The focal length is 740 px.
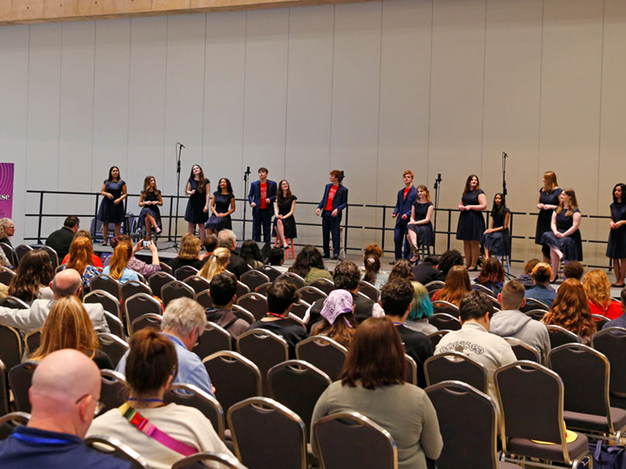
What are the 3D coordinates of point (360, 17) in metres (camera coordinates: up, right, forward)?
(3.93, 0.86, 13.35)

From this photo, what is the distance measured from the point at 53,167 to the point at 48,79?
191 cm

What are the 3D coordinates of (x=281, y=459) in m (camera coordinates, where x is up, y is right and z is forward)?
(-0.82, -0.11, 2.72)

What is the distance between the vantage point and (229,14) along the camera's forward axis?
14367mm

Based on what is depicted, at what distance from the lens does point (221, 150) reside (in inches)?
573

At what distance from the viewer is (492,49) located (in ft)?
40.9

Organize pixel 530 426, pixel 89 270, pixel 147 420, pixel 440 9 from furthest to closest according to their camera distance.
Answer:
pixel 440 9, pixel 89 270, pixel 530 426, pixel 147 420

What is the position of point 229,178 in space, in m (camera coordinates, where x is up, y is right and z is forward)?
(1.10, -1.66, 14.60)

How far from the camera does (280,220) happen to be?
12.3m

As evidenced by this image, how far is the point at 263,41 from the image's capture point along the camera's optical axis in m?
14.2

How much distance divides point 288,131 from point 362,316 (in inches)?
388

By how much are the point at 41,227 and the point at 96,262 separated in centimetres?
956

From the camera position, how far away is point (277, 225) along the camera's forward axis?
12354mm

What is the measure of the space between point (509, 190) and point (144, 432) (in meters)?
11.0

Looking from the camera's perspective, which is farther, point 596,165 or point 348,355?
point 596,165

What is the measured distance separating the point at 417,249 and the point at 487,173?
2.41 metres

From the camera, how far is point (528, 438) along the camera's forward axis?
11.6 feet

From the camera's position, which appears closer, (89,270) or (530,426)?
(530,426)

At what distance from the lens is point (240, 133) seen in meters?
14.5

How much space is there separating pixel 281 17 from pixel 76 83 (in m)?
4.81

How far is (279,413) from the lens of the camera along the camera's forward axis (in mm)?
2618

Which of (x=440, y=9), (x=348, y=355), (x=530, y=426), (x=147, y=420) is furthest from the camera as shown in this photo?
(x=440, y=9)

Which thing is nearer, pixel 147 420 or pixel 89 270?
pixel 147 420
